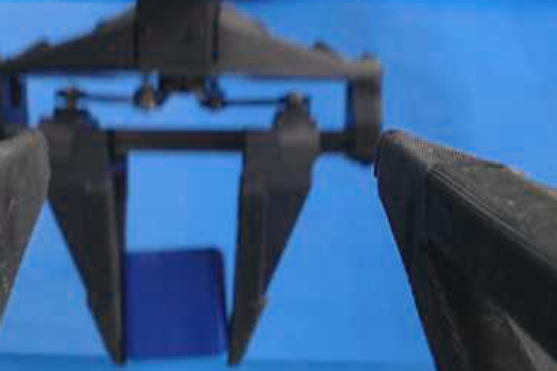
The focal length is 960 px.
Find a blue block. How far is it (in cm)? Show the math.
Location: (173, 287)
Opposite edges: (172, 251), (177, 356)
Size in the image = √((177 − 172)² + (356 − 251)²) = 105 px
True size ≈ 3.6 cm
Depth = focal length × true size / size in the image = 960 × 3.6 / 105 = 32.9 cm
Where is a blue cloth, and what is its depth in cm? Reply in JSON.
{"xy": [533, 54], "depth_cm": 60.0}
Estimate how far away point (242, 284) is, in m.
0.324
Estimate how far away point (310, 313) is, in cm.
46.7
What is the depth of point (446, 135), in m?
0.552
